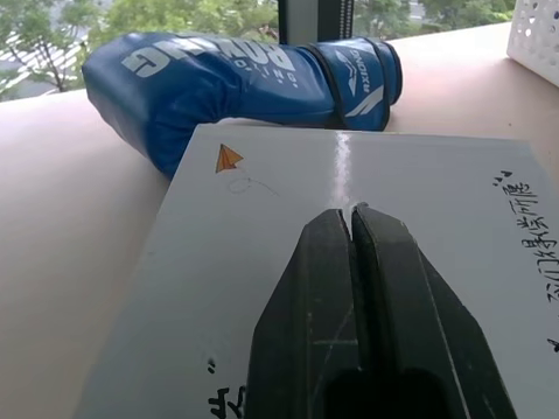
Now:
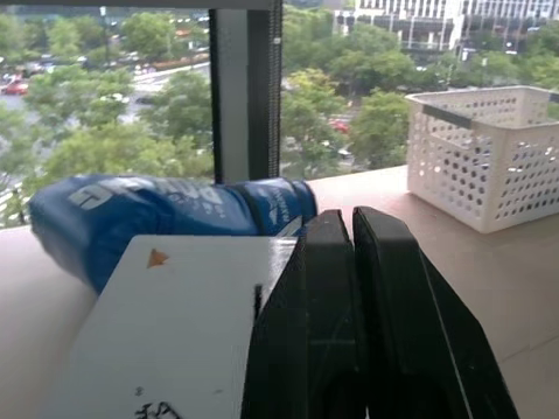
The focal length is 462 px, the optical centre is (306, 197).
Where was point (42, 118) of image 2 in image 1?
out of view
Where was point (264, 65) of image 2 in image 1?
out of view
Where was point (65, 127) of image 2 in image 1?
out of view
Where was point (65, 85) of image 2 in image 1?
out of view
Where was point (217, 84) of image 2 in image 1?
out of view
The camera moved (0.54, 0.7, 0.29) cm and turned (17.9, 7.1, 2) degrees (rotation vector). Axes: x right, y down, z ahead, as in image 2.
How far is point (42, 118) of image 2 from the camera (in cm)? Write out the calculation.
In image 1: out of view, so can't triangulate
Depth by eye ≈ 83.0 cm
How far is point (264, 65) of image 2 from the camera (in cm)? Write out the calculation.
In image 1: out of view, so can't triangulate
Depth by eye ≈ 72.3 cm
